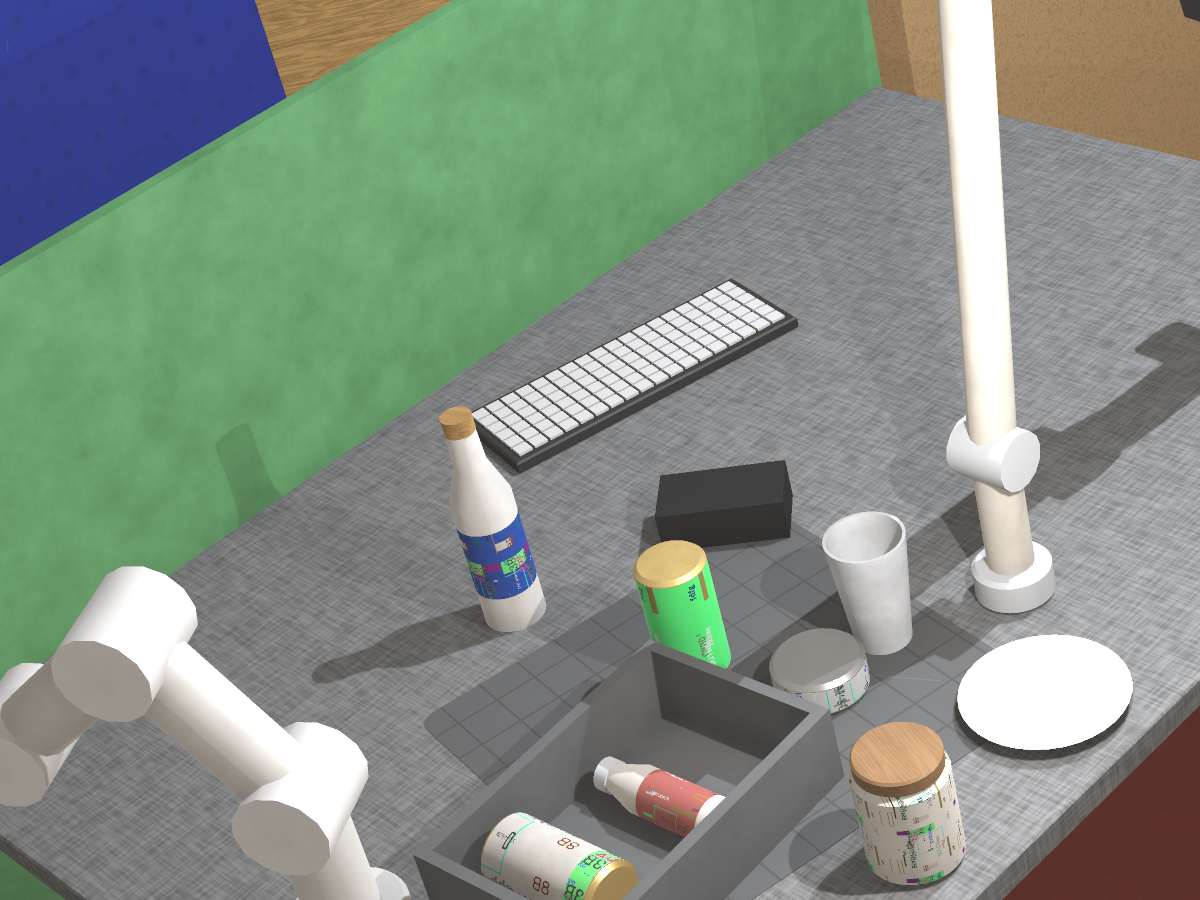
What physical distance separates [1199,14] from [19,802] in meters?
1.225

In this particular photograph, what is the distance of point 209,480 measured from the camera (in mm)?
2519

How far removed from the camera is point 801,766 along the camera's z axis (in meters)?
1.989

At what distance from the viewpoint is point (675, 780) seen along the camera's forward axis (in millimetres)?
2014

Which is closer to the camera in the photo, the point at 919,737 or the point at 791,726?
the point at 919,737

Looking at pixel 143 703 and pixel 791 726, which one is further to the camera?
pixel 791 726

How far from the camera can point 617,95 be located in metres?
2.766

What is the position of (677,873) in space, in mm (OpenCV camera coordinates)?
(61, 331, 1897)

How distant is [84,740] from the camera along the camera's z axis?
7.603ft

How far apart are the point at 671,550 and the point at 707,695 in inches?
5.42

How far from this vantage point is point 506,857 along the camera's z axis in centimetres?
196.1

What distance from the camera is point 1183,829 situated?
2916 mm

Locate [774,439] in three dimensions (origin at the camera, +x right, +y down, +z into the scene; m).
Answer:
(0.178, -0.011, 2.474)

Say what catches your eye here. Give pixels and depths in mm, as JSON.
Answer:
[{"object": "can", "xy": [681, 601], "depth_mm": 2121}]

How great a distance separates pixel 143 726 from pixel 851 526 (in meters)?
0.706

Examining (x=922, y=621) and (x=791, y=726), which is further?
(x=922, y=621)

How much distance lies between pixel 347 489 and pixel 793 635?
590mm

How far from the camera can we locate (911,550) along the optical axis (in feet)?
7.457
